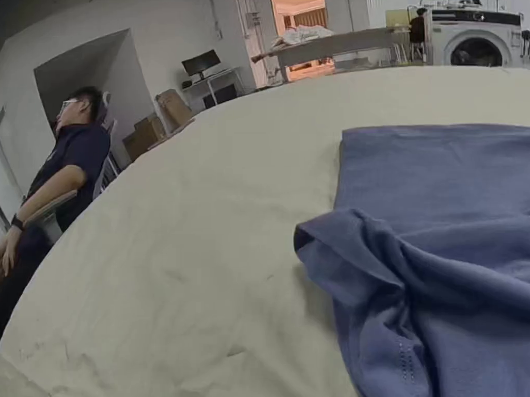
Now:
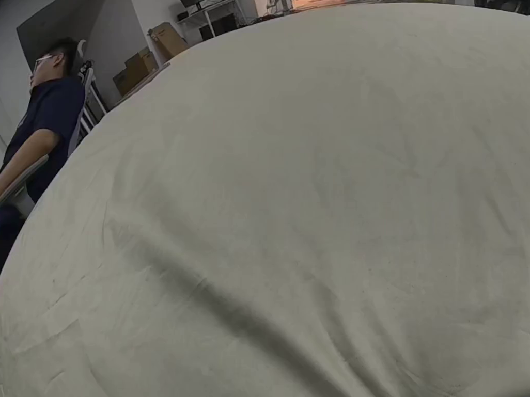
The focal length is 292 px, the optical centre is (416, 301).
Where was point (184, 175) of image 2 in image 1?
[248, 170]
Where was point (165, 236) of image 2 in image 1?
[240, 197]
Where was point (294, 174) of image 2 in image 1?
[336, 161]
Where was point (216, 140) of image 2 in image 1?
[269, 152]
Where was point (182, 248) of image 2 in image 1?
[257, 199]
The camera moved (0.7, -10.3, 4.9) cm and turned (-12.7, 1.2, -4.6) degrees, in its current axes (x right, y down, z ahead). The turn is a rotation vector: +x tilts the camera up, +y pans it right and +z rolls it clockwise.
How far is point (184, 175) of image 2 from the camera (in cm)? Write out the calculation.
In image 1: (248, 170)
Lens distortion: too large to triangulate
Depth by eye ≈ 15.3 cm
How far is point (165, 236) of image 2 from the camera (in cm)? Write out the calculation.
In image 1: (240, 197)
Lens distortion: too large to triangulate
Depth by eye ≈ 12.9 cm
